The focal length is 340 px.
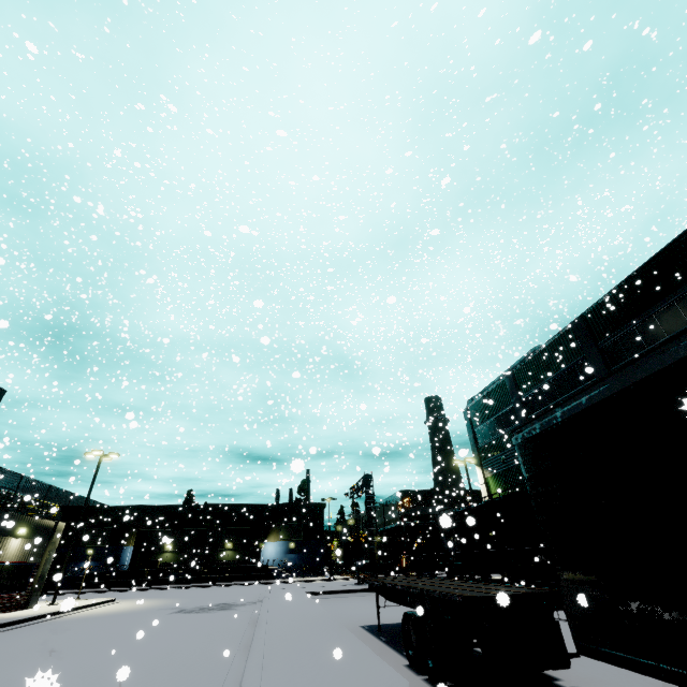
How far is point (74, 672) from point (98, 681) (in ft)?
4.64

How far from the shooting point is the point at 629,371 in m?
3.87

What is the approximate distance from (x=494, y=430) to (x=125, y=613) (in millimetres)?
29840

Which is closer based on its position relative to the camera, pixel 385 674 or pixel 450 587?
pixel 385 674

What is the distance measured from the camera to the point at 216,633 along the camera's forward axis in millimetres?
12523

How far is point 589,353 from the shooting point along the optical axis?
21781 millimetres

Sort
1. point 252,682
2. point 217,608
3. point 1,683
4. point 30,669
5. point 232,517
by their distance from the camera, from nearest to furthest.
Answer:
point 252,682 < point 1,683 < point 30,669 < point 217,608 < point 232,517

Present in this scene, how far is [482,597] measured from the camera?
21.8 feet

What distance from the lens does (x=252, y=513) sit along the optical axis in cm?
5822

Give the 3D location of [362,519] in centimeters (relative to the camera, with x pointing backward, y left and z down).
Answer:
(-7731, -423, 3950)

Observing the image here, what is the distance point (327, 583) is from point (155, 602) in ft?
65.8

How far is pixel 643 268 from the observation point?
19000mm

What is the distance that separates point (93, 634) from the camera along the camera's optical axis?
13328 mm

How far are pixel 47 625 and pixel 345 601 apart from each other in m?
16.0

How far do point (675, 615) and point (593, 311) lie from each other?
23119mm

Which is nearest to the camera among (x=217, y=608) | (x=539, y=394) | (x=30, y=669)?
(x=30, y=669)

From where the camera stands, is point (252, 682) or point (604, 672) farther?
point (604, 672)

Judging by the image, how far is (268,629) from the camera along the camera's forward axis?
11.2m

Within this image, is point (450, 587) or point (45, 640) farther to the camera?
point (45, 640)

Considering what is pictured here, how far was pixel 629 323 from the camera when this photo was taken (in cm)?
1958

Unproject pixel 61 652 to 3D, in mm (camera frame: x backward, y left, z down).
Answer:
(-10664, 8748, 9581)

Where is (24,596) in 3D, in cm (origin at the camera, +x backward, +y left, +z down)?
(-2150, 1999, 1582)

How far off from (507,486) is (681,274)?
1991 centimetres
